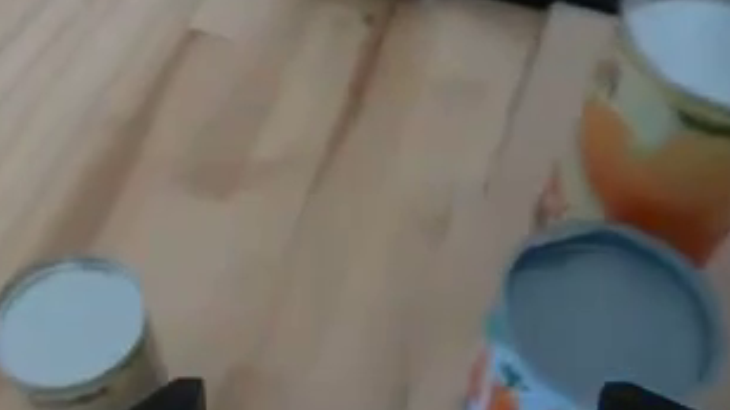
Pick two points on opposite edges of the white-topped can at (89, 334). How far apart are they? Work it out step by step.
Physical size ≈ 6.4 cm
Edge pixels: (3, 374), (146, 309)
Size in pixels = √((146 − 3)² + (374 − 309)²) = 157 px
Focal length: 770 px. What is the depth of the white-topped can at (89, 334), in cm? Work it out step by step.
Depth = focal length × physical size ÷ size in pixels = 770 × 6.4 ÷ 157 = 31.4 cm
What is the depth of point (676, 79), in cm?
22.2
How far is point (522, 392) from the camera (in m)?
0.216
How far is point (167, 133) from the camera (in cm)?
53.0
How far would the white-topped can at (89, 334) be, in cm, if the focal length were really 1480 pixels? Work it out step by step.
Depth = focal length × physical size ÷ size in pixels = 1480 × 6.4 ÷ 157 = 60.3 cm
